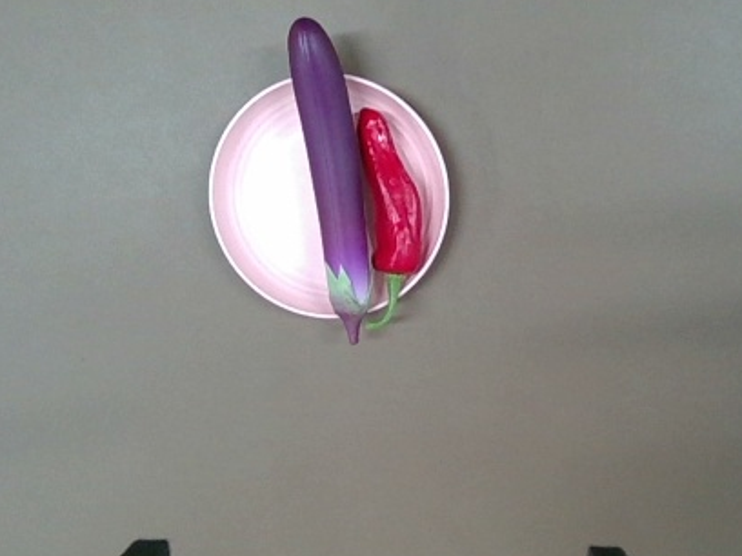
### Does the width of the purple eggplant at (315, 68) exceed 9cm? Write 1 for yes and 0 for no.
0

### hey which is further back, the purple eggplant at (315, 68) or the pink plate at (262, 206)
the pink plate

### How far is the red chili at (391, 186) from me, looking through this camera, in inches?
21.7in

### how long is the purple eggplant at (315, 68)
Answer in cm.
23.3cm

